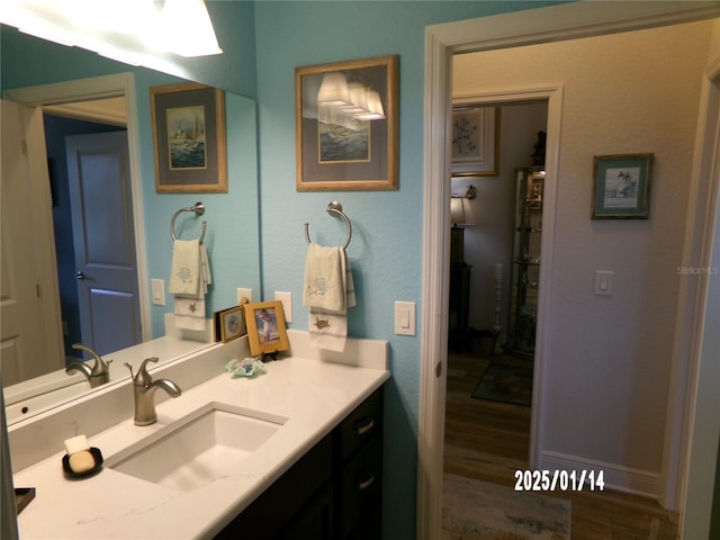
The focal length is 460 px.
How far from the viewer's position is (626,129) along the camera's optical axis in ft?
7.12

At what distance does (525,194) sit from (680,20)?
3.03 metres

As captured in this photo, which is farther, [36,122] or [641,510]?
[641,510]

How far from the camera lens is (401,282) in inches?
64.0

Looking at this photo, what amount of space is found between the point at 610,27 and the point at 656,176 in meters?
1.08

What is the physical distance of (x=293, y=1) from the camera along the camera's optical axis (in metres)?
1.65

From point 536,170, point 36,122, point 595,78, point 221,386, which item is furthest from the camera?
point 536,170

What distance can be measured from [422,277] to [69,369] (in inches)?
42.5

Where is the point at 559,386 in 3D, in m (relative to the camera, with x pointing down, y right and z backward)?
(0.62, 1.06, -2.44)

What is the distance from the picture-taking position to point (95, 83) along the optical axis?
1238 millimetres

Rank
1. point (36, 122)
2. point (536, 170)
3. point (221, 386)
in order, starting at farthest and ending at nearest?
1. point (536, 170)
2. point (221, 386)
3. point (36, 122)

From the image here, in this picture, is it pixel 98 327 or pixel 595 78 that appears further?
pixel 595 78

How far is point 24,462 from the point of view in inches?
40.9

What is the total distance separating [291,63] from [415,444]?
58.1 inches

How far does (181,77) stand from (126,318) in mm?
785

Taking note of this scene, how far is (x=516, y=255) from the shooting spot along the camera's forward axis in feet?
14.3

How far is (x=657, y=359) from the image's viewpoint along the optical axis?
223 centimetres

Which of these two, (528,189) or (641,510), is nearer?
(641,510)

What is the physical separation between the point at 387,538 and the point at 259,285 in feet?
3.61

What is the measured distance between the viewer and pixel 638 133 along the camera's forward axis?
7.06 feet

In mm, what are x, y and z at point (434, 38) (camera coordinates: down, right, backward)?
(-738, 239, -1462)

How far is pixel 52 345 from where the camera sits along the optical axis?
1.17m

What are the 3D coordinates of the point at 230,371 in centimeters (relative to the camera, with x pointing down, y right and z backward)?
(37, -47, -165)
